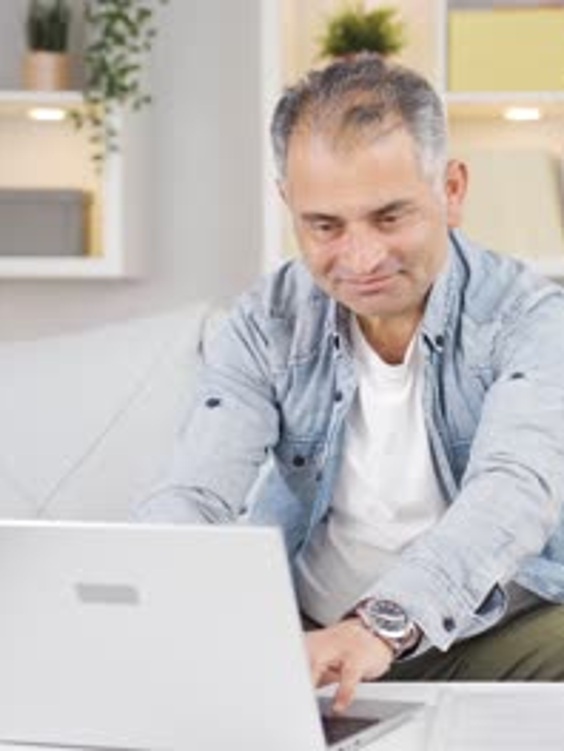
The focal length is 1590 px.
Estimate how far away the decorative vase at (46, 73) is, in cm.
310.9
